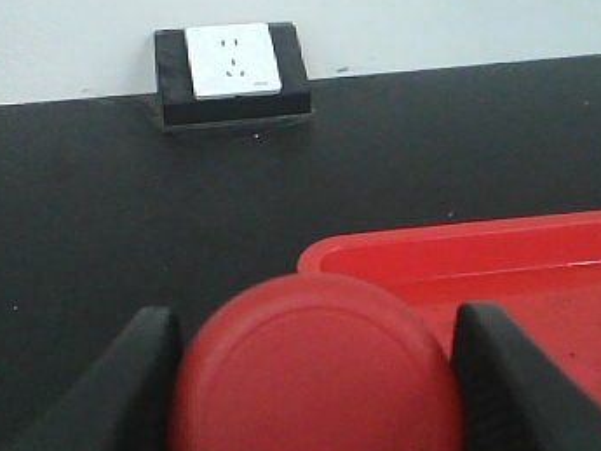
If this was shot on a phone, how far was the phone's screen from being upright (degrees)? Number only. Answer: 32
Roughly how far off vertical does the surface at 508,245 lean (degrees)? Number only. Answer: 14
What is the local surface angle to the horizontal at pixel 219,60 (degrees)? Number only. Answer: 31
